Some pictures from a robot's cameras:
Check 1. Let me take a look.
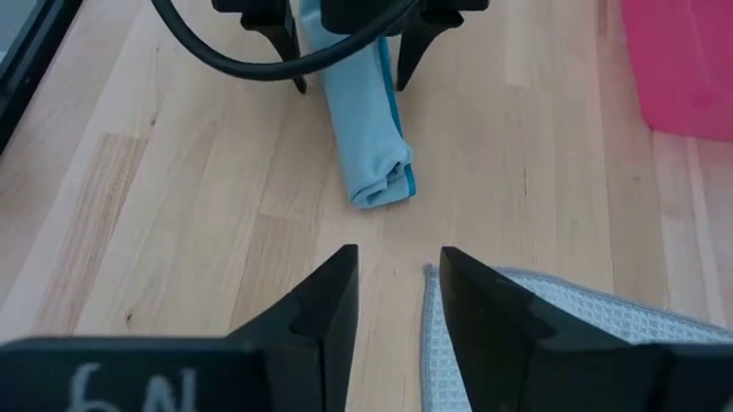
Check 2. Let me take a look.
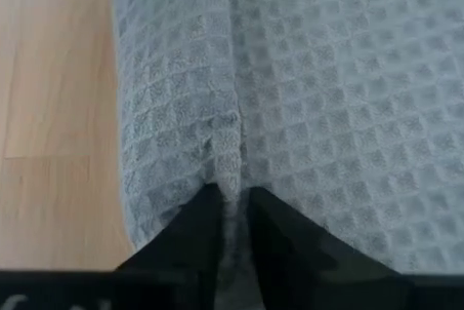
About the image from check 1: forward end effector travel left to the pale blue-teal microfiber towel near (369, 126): 18.2 cm
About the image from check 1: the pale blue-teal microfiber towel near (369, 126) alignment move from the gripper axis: Left 0.8 cm; up 1.5 cm
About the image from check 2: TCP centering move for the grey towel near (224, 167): Left 0.5 cm; up 1.3 cm
